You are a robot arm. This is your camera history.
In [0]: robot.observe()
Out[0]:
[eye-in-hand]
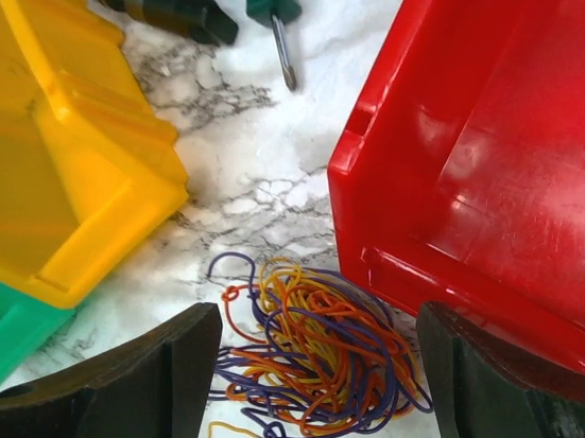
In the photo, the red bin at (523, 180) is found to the right of the gripper.
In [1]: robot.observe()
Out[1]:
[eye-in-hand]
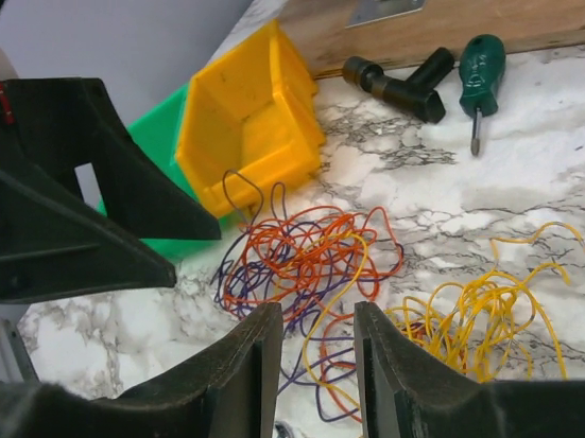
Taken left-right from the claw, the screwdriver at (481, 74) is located 11.3 centimetres to the right.
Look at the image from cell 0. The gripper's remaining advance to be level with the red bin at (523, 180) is 5.5 centimetres.
